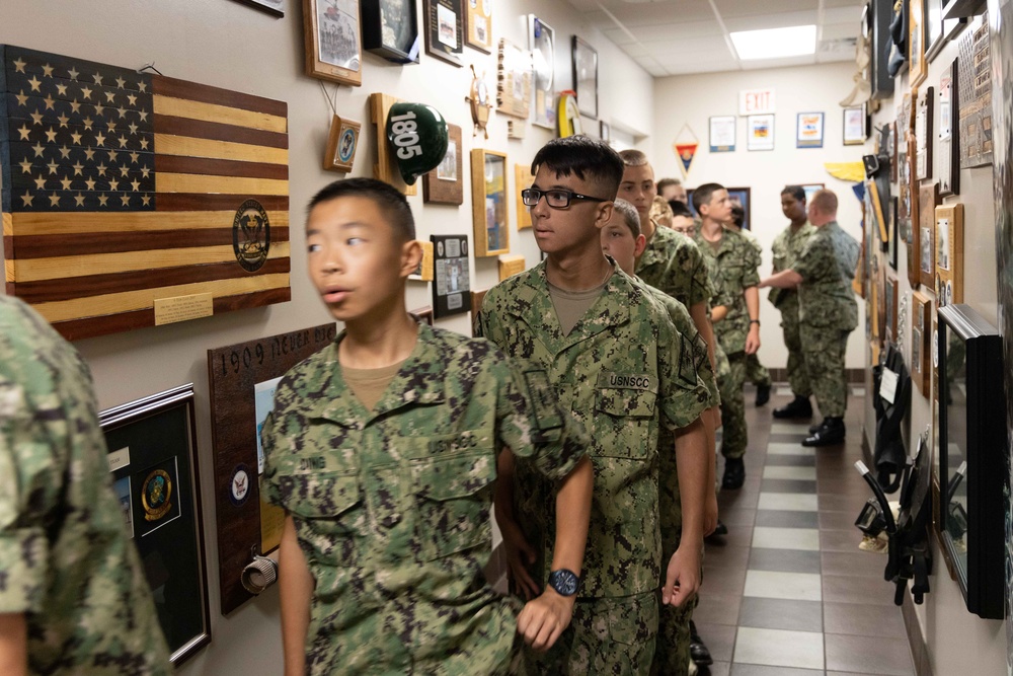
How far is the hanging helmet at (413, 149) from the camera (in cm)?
288.9
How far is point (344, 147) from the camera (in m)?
2.568
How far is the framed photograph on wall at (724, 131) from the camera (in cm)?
894.5
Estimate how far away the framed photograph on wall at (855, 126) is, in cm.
853.1
